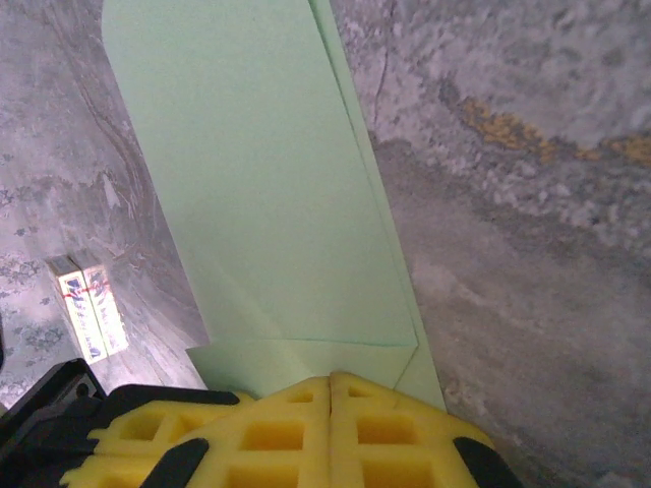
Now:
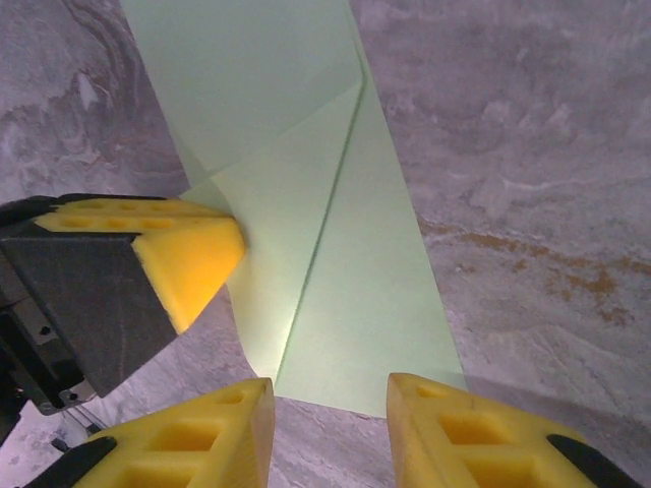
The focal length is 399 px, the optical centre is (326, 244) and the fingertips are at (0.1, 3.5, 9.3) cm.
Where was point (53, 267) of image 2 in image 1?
out of view
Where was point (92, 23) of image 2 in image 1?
[112, 135]
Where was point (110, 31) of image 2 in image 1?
[128, 150]
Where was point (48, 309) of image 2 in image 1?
out of view
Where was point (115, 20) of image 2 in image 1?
[133, 142]
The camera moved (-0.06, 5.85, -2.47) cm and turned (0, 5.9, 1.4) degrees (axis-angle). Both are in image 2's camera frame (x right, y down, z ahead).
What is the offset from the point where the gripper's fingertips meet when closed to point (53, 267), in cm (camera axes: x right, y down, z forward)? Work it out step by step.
Match in image 1: out of view, so can't triangulate
Depth: about 11.2 cm
Right of the camera = (x - centre x) * depth / focal length = (53 - 326) * 11.2 / 399 = -7.7 cm
Down from the camera = (y - centre y) * depth / focal length = (267 - 244) * 11.2 / 399 = 0.6 cm
From the fingertips = (right, down, depth) - fingertips = (-7.7, 0.6, 11.2) - (0.1, 3.5, 9.3) = (-7.8, -2.9, 1.9) cm
Between the fingers? no
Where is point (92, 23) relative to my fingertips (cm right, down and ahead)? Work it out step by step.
Match in image 1: (112, 135)
Lens distortion: small
Without the rotation = (112, 135) rotated by (0, -5.9, -1.4) degrees = (53, 134)
Shift in y = 134 - 23 = 111 px
Pixels from centre = 134 - 244 = -110 px
Depth = (focal length * move down - pixels from centre * move ahead) / shift = (399 * 5.85 - (-110) * (-2.47)) / 111 = (2334.15 - 271.7) / 111 = 2062.45 / 111 = 18.6 cm
Right of the camera: about -11.1 cm
Down from the camera: about -10.4 cm
From the fingertips = (right, down, depth) - fingertips = (-11.1, -10.4, 18.6) - (0.1, 3.5, 9.3) = (-11.2, -13.9, 9.3) cm
Between the fingers? no
